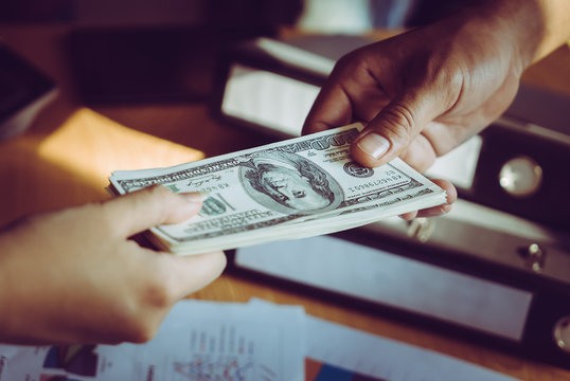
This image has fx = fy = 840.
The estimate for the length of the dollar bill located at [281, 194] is 6.2 inches.
